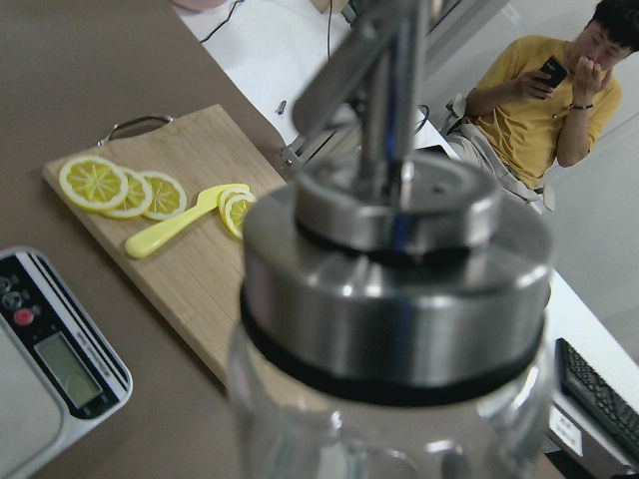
Now find how far the spot at <45, 257> is from the spot at <618, 131>. Answer in inches. No need to be exact. Say it as you would aloud.
ninety-one inches

If you measured from the camera, would the spot at <14, 355> or the spot at <13, 87> be closer?
the spot at <14, 355>

Is the spot at <104, 205> more distant from the camera than 9.1 inches?
yes

distance from camera to the spot at <105, 175> in inches? No need to be exact. Say it as you would aloud.
seventeen inches

camera-to-spot at <618, 131> minus camera-to-spot at <45, 257> in inches? No need to be exact. Say it as you would aloud.
sixty-five inches

